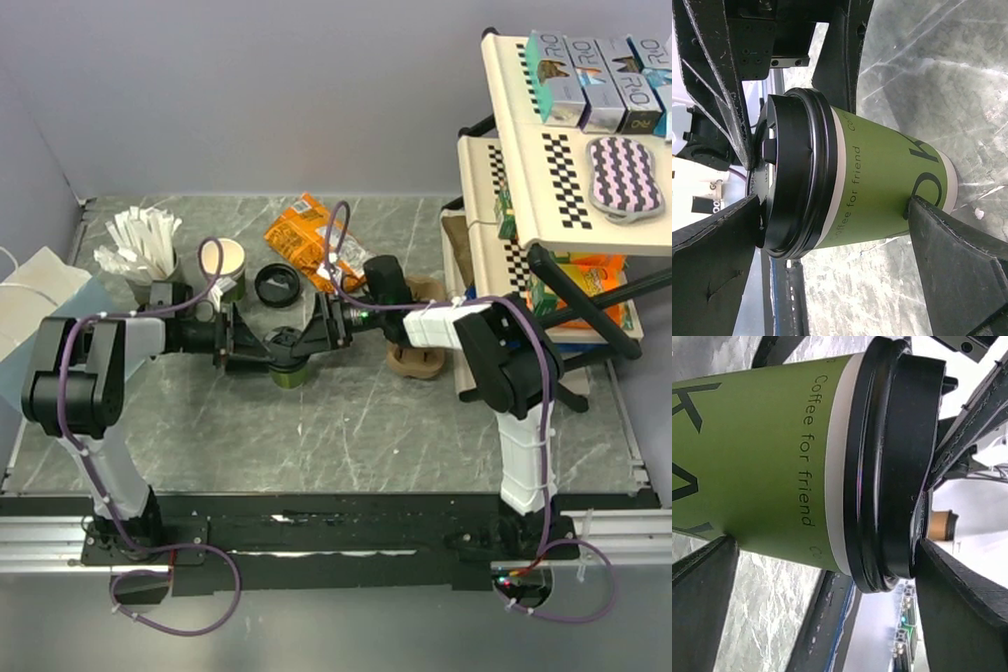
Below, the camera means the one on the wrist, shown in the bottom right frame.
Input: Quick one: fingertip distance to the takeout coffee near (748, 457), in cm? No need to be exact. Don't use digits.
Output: five centimetres
